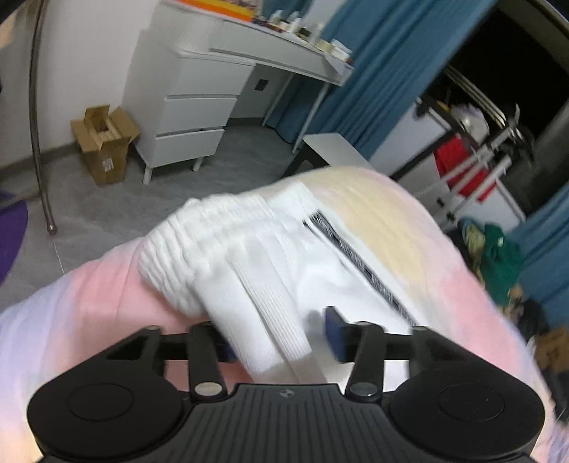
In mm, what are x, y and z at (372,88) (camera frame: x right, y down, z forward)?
(577, -1085, 1500)

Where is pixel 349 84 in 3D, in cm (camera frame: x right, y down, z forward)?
(43.0, -112.8, 154.8)

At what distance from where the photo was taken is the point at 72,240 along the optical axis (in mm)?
787

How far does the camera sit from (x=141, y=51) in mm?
761

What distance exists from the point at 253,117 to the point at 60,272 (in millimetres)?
1682

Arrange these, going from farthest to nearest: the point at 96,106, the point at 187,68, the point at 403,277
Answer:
the point at 96,106
the point at 187,68
the point at 403,277

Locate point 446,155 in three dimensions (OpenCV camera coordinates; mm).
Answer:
(825, -486, 1139)

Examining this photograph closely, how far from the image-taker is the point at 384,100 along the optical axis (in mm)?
1482

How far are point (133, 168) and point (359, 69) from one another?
5.051ft

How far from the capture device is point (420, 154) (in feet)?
3.031

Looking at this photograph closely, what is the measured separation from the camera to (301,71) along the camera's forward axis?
1167 millimetres

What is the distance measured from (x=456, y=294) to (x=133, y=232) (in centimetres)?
112.8

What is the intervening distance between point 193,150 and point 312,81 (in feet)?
3.609

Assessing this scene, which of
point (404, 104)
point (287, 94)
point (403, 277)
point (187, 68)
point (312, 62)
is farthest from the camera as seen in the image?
point (287, 94)

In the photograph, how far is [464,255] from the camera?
130.5cm

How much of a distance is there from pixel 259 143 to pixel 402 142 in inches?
39.91

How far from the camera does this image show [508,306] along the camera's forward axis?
3.844 ft

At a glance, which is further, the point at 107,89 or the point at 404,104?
the point at 404,104

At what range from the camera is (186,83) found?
79.8 cm

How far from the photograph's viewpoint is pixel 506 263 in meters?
1.159

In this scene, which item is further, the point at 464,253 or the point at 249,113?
the point at 249,113

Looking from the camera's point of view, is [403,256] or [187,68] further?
[187,68]

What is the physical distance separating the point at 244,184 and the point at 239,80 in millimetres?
608
